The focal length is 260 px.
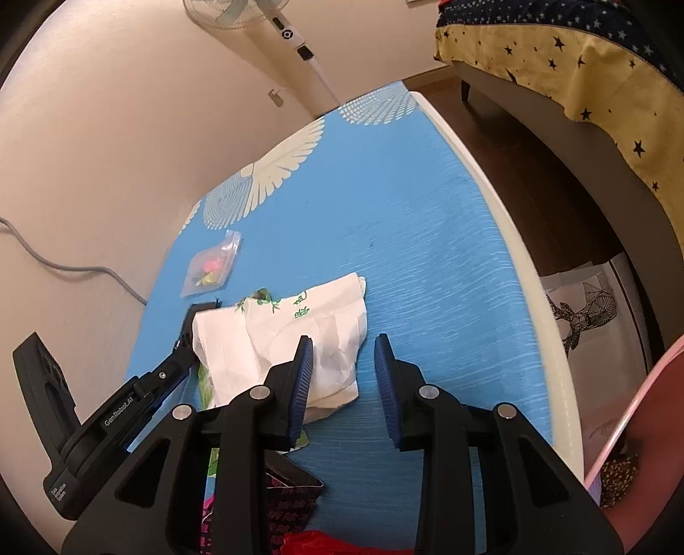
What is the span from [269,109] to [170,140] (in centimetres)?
55.2

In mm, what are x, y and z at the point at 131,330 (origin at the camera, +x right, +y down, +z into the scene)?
(-326, 78, 307)

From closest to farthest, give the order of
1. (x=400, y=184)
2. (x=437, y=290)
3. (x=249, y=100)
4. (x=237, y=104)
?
(x=437, y=290)
(x=400, y=184)
(x=237, y=104)
(x=249, y=100)

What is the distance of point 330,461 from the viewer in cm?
10.5

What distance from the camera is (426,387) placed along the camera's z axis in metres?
0.076

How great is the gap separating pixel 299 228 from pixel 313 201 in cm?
3.0

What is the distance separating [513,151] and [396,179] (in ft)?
2.143

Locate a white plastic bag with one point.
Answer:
[294, 336]

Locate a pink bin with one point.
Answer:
[632,448]

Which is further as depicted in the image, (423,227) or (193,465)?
(423,227)

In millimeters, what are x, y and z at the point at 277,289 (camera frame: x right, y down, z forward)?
(-48, 6, 190)

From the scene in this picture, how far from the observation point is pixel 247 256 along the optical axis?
24.1cm

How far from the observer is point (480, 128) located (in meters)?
0.672

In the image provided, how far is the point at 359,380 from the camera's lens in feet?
0.396

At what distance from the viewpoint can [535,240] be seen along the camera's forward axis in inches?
16.50

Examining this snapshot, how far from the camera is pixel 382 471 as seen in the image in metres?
0.092

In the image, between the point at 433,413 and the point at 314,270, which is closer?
the point at 433,413

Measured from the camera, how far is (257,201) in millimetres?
303
